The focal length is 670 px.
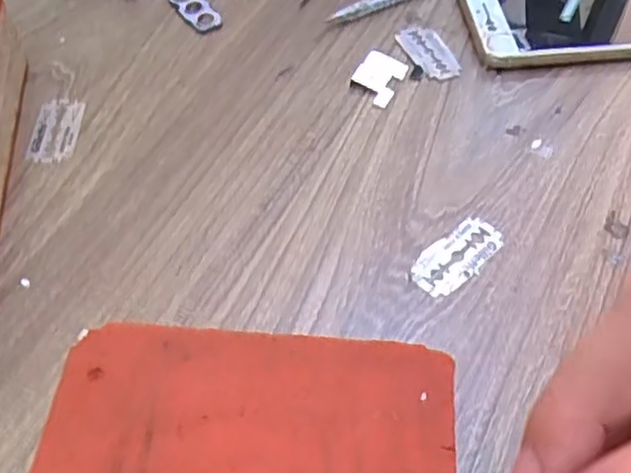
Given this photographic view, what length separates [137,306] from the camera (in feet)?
0.841

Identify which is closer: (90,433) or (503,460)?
(90,433)

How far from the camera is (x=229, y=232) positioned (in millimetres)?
280

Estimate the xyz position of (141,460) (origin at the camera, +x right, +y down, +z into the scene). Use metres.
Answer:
(-0.047, 0.061, 0.180)

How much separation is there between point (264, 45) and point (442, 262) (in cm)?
16.0

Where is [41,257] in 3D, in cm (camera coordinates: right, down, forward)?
(-11.2, 0.9, 27.3)

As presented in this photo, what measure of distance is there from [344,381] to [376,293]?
71 millimetres

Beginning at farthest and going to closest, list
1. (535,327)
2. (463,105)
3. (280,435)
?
1. (463,105)
2. (535,327)
3. (280,435)

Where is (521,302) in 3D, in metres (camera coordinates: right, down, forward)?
(0.079, 0.025, 0.256)

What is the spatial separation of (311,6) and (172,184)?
0.141 meters

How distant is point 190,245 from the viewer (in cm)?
27.7

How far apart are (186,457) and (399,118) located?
0.628 ft

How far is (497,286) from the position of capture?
0.853 feet

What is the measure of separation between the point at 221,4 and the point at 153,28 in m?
0.041

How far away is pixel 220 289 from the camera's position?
0.862 feet

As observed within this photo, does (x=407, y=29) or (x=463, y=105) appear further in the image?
(x=407, y=29)

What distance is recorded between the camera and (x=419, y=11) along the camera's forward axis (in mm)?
366

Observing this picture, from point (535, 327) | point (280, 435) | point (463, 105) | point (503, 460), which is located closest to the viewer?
point (280, 435)

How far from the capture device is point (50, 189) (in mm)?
295

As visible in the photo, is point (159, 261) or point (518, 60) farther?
point (518, 60)

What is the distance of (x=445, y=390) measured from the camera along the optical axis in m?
0.192

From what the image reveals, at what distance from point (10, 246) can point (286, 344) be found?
0.465 feet

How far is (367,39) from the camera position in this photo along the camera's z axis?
0.352 metres
